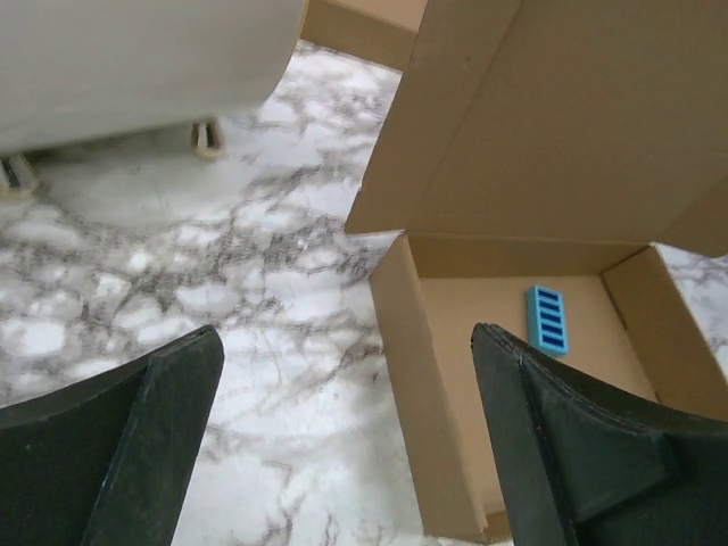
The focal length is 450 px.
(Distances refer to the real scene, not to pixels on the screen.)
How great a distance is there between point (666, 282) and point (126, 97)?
16.96 inches

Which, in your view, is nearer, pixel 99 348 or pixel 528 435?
pixel 528 435

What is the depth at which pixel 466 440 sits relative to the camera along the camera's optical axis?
0.316 m

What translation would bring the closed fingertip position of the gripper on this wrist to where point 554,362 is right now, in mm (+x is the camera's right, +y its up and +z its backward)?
(52, -2, 42)

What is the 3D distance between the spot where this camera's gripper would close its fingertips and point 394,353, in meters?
0.166

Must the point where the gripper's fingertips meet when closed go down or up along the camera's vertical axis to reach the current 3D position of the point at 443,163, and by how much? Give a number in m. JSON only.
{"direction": "up", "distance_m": 0.084}

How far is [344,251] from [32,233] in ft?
0.662

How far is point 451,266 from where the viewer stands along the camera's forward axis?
35.9 centimetres

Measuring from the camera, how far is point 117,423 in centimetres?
8.6

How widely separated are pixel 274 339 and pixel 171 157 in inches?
6.20

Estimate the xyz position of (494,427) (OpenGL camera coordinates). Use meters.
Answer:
(0.036, -0.042, -0.126)

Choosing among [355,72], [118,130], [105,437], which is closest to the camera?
[105,437]

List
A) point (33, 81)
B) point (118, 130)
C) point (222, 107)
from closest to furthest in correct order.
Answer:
point (33, 81) < point (118, 130) < point (222, 107)

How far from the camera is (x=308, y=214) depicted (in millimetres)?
356

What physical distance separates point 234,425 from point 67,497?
0.640 feet

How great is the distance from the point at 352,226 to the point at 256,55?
0.106m

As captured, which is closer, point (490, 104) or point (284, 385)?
point (490, 104)

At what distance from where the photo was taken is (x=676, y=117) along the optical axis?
0.275m

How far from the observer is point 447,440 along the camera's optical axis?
253 mm

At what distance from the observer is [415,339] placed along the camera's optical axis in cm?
28.4

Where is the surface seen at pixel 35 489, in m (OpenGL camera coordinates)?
(-0.049, -0.031, -0.065)

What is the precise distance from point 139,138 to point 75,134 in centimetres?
9.2

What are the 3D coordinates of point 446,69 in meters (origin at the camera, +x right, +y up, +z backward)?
(0.035, 0.093, -0.198)

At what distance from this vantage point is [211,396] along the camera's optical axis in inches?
5.40

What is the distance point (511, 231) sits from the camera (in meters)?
0.336

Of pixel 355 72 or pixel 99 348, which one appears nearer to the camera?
pixel 99 348

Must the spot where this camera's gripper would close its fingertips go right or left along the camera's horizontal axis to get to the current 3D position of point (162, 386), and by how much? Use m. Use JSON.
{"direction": "left", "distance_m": 0.041}
